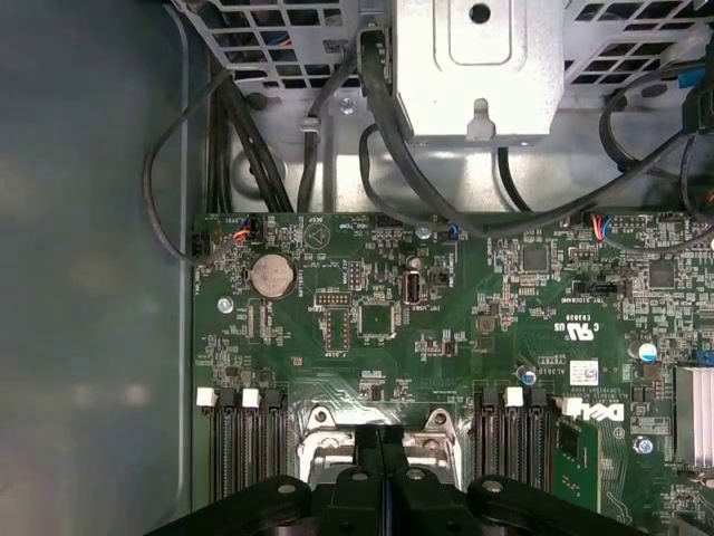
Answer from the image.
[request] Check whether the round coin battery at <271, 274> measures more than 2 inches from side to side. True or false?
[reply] false
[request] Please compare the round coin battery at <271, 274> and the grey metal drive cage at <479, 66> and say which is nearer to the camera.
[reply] the grey metal drive cage
